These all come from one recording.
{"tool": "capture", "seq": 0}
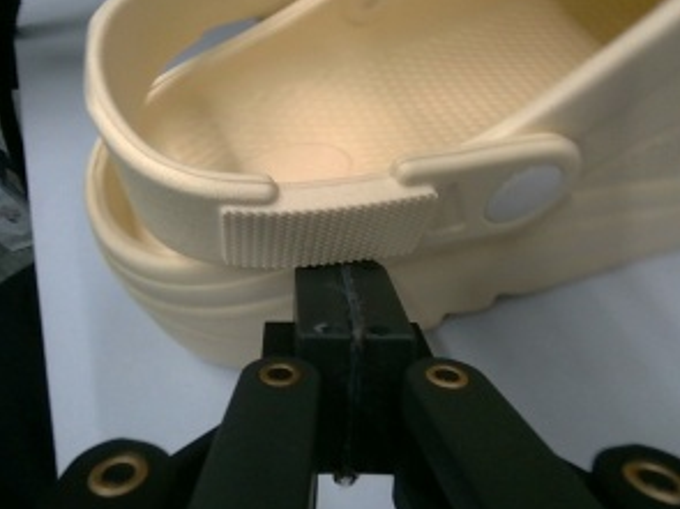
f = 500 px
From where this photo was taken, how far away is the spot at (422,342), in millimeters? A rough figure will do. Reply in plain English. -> Roughly 84 mm from the viewpoint.
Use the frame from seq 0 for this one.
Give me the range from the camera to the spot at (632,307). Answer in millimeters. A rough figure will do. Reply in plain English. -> Depth: 147 mm.
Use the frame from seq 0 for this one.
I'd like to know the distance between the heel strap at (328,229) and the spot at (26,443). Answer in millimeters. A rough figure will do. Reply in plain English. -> Somewhere around 215 mm.
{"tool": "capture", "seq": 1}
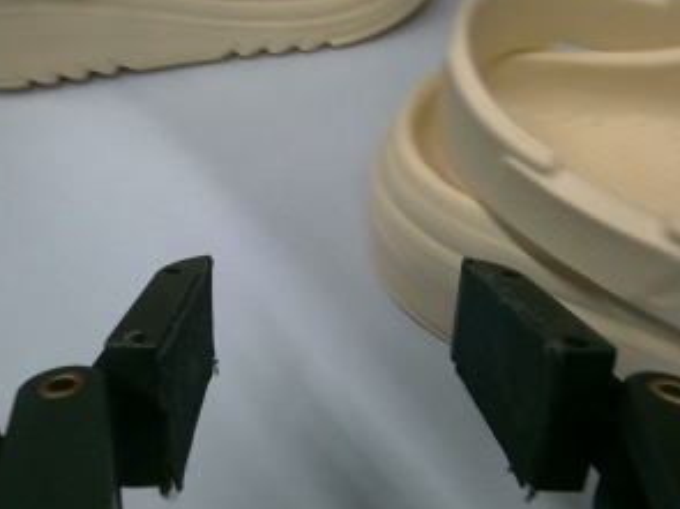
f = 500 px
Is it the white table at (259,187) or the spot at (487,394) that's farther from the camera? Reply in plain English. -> The white table at (259,187) sits farther back.
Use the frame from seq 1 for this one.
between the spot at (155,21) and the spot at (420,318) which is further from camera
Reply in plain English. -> The spot at (155,21) is more distant.
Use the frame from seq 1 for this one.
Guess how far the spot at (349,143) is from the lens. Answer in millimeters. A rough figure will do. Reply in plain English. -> It's 213 mm away.
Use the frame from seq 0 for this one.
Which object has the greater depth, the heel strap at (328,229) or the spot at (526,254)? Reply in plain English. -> The more distant is the spot at (526,254).
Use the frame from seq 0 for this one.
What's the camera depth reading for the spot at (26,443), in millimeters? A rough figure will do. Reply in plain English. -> Close to 218 mm.
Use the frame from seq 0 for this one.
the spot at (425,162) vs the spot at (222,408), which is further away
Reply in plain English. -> the spot at (222,408)
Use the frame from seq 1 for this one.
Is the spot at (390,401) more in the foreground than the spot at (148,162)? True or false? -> true
